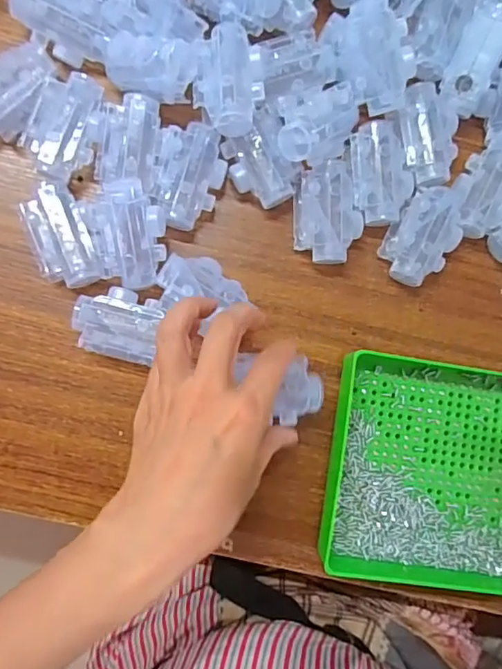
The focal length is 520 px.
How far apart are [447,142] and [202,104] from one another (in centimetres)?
17.6

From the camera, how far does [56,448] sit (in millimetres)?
366

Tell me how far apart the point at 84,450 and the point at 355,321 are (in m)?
0.216

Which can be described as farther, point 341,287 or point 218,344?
point 341,287

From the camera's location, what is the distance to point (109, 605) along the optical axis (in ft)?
0.799

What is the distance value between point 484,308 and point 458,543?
17.2cm

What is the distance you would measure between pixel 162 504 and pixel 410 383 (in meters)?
0.206

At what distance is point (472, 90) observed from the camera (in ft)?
1.191

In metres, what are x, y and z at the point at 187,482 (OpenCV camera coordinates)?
(-0.031, 0.072, 0.255)

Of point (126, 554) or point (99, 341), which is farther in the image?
point (99, 341)

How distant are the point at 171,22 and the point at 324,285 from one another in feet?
0.666

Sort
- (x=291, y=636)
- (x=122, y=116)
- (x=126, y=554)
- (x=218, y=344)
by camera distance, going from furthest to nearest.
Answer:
(x=291, y=636) → (x=122, y=116) → (x=218, y=344) → (x=126, y=554)

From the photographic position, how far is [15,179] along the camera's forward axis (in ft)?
1.199

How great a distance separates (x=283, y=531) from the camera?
1.238ft

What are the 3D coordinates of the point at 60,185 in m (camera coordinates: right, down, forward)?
(-0.128, -0.100, 0.352)

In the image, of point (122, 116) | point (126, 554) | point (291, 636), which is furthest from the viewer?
point (291, 636)

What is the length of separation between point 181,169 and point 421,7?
0.205 meters

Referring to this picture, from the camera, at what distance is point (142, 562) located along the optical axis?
0.244 metres

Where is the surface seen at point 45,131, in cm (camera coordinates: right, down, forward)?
(-13.5, -13.4, 34.5)

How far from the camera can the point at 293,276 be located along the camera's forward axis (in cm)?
38.3

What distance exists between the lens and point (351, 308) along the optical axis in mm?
388

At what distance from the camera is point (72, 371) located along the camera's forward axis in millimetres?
369
